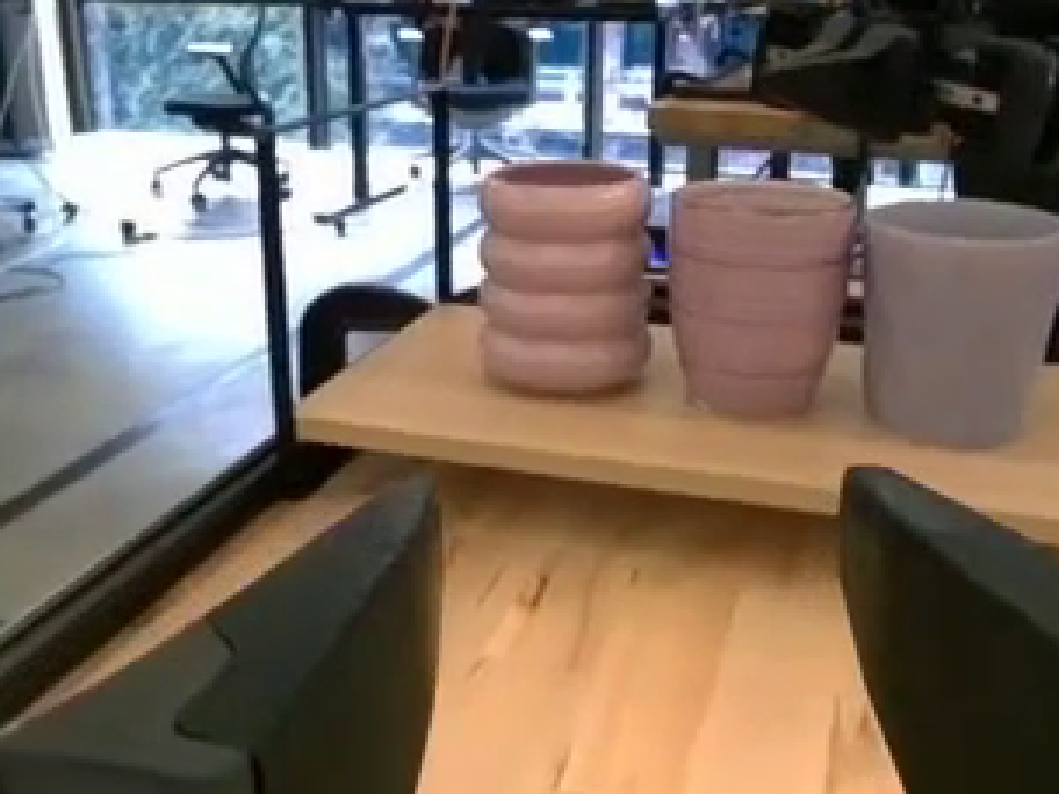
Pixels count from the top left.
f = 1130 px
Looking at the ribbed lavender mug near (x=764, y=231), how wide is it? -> Approximately 0.079 m.
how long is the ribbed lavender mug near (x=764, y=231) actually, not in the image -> Approximately 0.112 m.
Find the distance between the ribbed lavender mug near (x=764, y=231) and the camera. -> I'd say 0.497 m.
